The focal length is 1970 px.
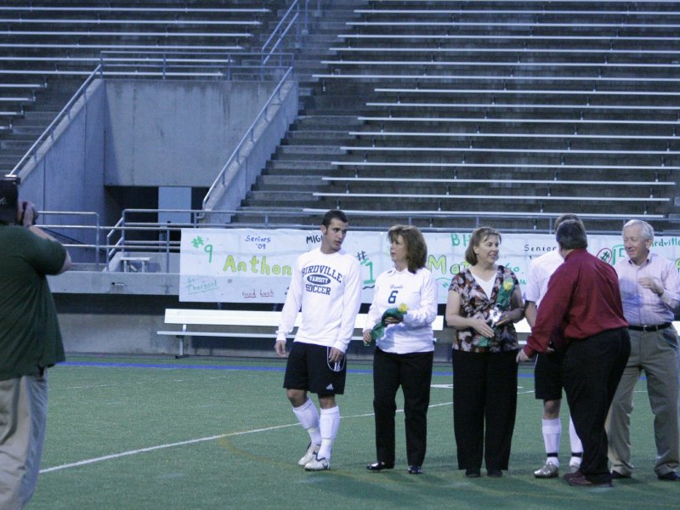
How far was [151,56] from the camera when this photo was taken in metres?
48.0

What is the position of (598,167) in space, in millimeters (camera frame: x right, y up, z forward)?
(5324, 1792, 40534)

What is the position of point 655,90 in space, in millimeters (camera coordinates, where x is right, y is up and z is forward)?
(7048, 3671, 43981)

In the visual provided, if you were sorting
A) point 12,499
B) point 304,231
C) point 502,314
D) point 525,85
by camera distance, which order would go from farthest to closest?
point 525,85, point 304,231, point 502,314, point 12,499

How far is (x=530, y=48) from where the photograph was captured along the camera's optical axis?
4656 centimetres

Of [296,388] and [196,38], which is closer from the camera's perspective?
[296,388]

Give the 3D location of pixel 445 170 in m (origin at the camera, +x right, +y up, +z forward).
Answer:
(2.21, 1.77, 41.25)

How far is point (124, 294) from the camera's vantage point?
1344 inches

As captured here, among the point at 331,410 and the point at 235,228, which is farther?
the point at 235,228

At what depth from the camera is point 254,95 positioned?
44199 mm

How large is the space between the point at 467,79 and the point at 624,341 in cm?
3235

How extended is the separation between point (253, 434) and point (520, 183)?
914 inches

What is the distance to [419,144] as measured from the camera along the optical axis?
42.8m

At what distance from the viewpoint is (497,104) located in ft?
144

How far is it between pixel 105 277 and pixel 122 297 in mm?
1074

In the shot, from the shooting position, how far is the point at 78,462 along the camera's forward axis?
14.5 meters

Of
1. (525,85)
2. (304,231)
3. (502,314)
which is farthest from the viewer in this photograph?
(525,85)

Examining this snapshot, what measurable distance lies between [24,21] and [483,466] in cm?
3746

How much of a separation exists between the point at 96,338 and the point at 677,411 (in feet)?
69.8

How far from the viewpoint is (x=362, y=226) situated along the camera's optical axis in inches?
1461

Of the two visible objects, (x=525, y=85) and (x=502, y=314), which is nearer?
(x=502, y=314)

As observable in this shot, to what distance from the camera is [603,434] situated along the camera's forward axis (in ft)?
42.9

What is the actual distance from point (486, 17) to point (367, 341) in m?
34.9
